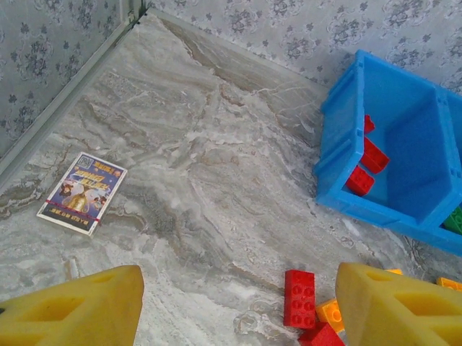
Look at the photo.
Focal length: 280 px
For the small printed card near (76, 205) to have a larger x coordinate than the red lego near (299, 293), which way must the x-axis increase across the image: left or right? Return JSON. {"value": "left"}
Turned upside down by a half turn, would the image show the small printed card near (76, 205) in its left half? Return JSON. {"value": "no"}
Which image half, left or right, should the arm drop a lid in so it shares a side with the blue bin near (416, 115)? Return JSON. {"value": "right"}
